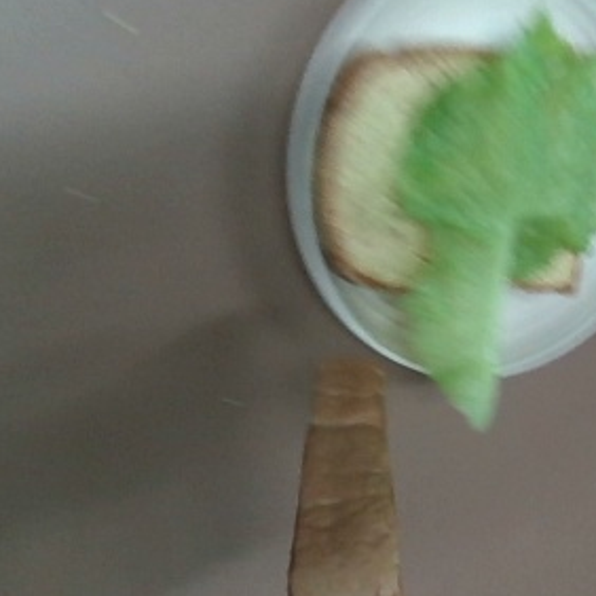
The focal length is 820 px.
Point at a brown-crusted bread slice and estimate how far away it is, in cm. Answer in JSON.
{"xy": [373, 241], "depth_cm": 36.1}
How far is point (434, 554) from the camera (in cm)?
47.8
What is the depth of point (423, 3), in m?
0.346
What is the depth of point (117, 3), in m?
0.305
